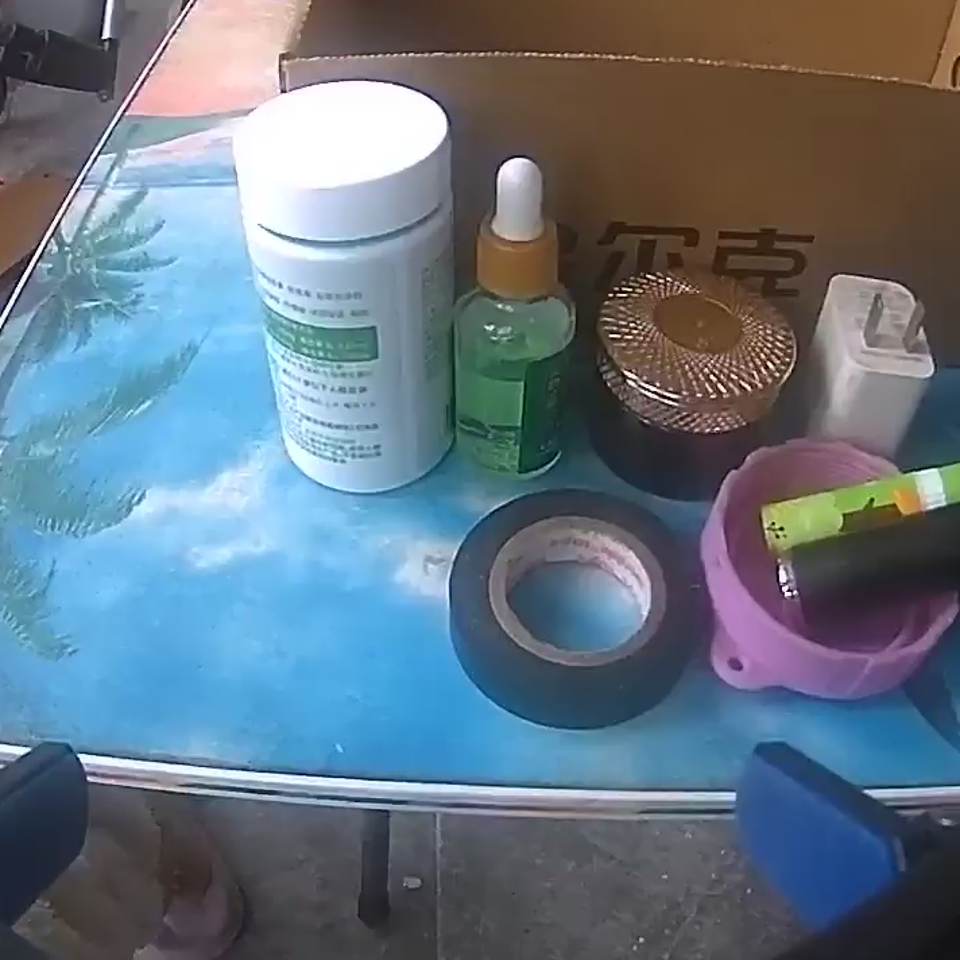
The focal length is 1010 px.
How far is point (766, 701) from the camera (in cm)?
24.9
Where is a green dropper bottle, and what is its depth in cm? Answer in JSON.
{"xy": [513, 352], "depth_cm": 26.0}
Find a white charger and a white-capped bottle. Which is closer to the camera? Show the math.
White charger: pixel (874, 359), depth ≈ 25.9 cm
White-capped bottle: pixel (348, 286), depth ≈ 23.4 cm
Depths: 23.4 < 25.9
Closer: white-capped bottle
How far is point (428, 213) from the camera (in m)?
0.229
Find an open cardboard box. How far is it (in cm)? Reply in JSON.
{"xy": [874, 192], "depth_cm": 26.5}
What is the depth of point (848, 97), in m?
0.241
